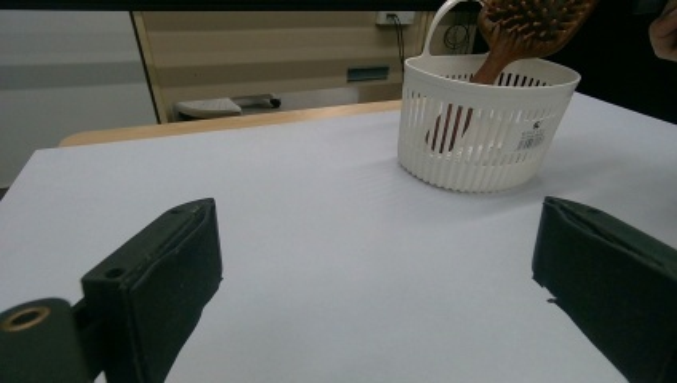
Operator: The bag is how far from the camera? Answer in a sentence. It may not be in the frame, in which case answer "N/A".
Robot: N/A
Operator: Okay, the point at [163, 177] versus the point at [93, 67]: which one's closer to the camera? Answer in a sentence.
Robot: The point at [163, 177] is closer to the camera.
Operator: I'm checking: the brush handle further than 500 millimeters from the camera? It may not be in the frame, in which case answer "N/A".
Robot: no
Operator: Estimate the distance that separates the basket @ [487, 128] and the point at [77, 184]. Tell me briefly. It may not be in the frame, in which case answer "N/A".
Robot: Straight line: 356 millimeters.
